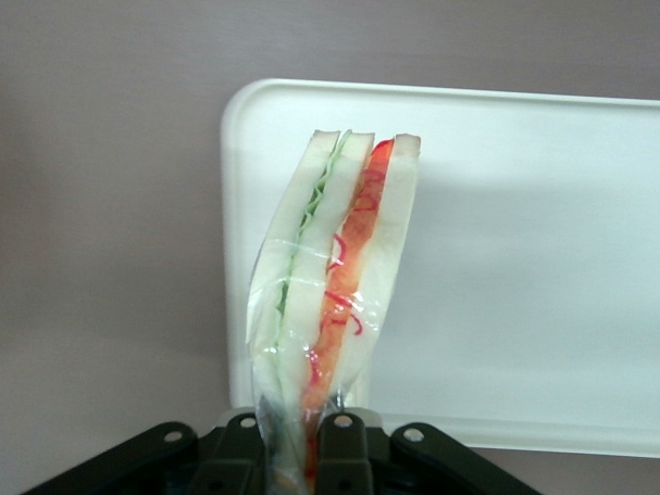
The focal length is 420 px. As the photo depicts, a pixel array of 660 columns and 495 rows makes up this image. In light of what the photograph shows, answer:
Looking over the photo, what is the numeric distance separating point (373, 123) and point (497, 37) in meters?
0.089

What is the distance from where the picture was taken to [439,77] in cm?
26.2

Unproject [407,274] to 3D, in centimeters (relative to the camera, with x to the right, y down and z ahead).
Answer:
(5.5, 1.9, 30.1)

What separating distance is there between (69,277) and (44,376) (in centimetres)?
9.5

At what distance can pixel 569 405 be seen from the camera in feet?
1.072

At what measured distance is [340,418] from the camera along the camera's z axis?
11.8 cm

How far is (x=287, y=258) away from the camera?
143mm

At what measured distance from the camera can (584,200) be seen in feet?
0.912

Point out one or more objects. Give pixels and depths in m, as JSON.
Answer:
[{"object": "sandwich", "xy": [334, 281], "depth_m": 0.137}, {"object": "tray", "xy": [534, 259], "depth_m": 0.293}]

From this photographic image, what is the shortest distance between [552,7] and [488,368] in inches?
9.74

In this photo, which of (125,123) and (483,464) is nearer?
(483,464)

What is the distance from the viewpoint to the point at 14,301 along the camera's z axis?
32.6 cm

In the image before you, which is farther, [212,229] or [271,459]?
[212,229]

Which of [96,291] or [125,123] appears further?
[96,291]

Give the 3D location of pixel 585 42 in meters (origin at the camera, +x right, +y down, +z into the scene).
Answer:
(0.155, -0.124, 0.252)

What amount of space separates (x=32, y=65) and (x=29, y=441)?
0.307 m

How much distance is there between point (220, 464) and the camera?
0.093m

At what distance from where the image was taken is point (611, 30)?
0.818 ft
